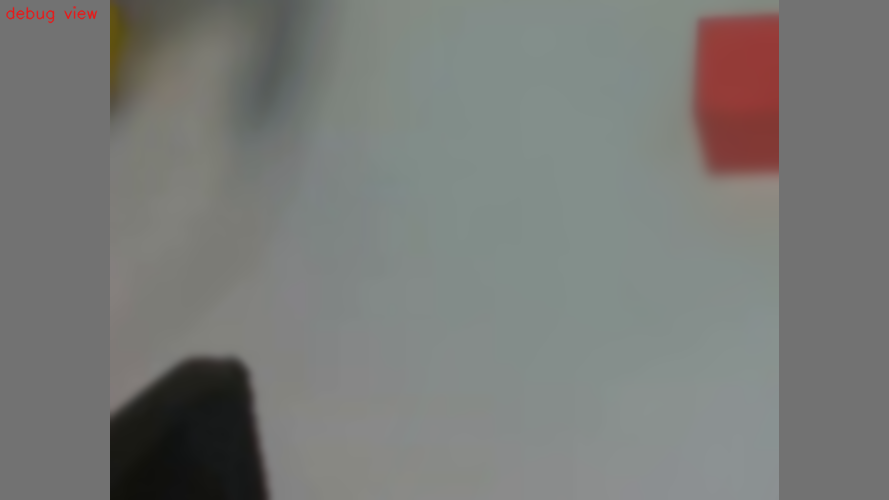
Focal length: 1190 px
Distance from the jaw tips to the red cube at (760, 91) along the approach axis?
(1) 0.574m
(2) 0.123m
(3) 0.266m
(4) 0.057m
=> (3) 0.266m
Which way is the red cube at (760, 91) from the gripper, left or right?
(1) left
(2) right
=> (2) right
